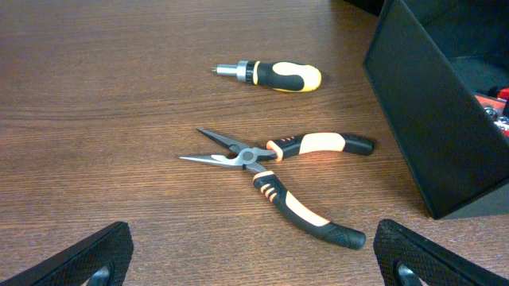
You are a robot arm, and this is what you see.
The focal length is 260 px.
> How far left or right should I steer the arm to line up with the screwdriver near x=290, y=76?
35 mm to the right
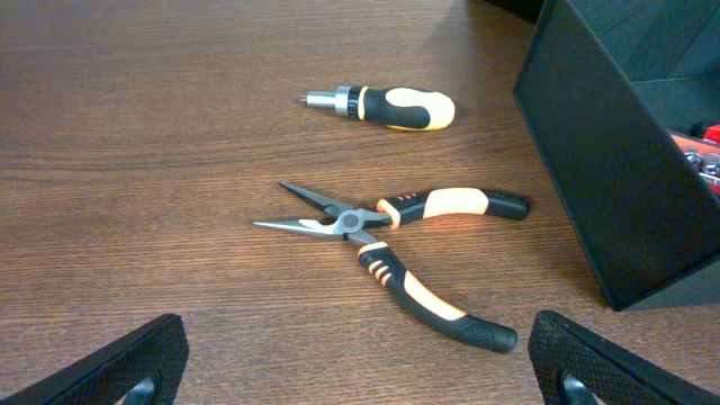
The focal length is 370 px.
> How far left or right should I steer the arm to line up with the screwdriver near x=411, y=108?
35 mm to the right
